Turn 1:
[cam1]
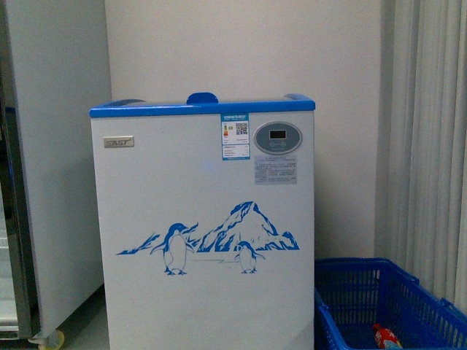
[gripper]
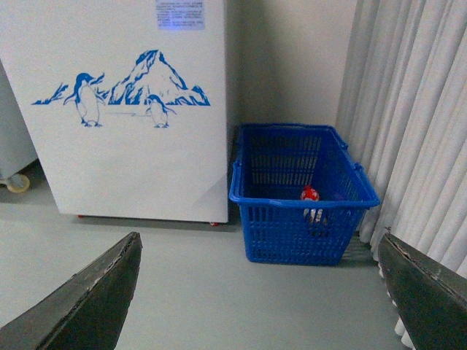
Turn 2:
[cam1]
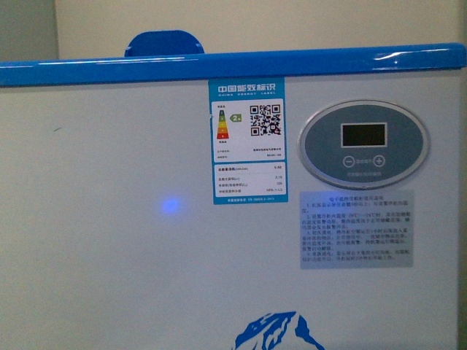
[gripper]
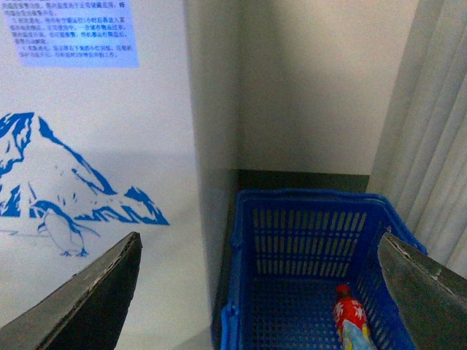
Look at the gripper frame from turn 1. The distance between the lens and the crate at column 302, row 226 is 724mm.
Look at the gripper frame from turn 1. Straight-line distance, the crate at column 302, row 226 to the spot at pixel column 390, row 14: 542mm.
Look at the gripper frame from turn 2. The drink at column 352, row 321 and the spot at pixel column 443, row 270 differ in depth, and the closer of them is the spot at pixel column 443, row 270.
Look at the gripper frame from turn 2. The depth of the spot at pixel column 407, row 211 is 673mm.
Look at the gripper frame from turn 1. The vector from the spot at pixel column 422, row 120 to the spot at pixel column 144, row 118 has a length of 607mm.
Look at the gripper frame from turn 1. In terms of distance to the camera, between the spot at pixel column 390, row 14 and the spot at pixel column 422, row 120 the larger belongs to the spot at pixel column 390, row 14.
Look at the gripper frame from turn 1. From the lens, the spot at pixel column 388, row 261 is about 95mm away.
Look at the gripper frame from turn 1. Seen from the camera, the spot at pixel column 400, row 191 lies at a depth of 663mm.
